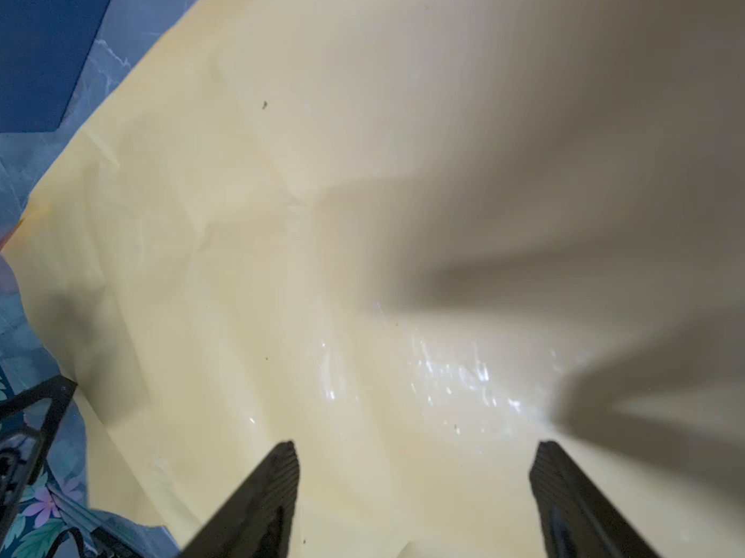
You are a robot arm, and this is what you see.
> What is the vertical displacement of the paper at x=441, y=178 from the gripper axis in the end effector's frame?
Up 6.0 cm.
> Q: lateral offset of the paper at x=441, y=178 from the end effector's fingertips.
Right 1.0 cm.
